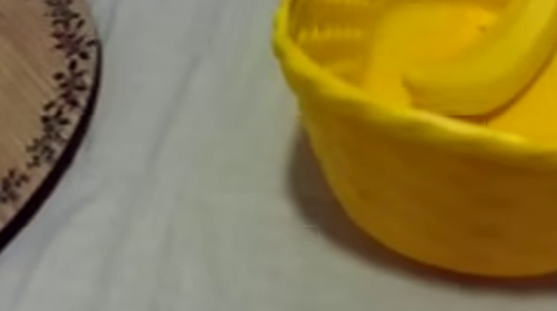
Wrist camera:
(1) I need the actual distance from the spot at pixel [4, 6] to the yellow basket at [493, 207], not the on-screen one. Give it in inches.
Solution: 13.1 inches.
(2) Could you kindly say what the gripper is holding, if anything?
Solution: No gripper is visible
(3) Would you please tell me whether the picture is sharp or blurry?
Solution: Somewhat blurry
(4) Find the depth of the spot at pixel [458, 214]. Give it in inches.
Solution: 9.6 inches.
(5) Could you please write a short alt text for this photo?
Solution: A yellow basket with a curved yellow item inside sits on a pale cloth near a round wooden board with a dark leafy border.
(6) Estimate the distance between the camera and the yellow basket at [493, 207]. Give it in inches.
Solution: 9.1 inches.
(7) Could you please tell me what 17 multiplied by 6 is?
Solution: 17 multiplied by 6 is 102.
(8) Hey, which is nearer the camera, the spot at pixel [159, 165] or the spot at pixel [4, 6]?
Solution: The spot at pixel [159, 165].
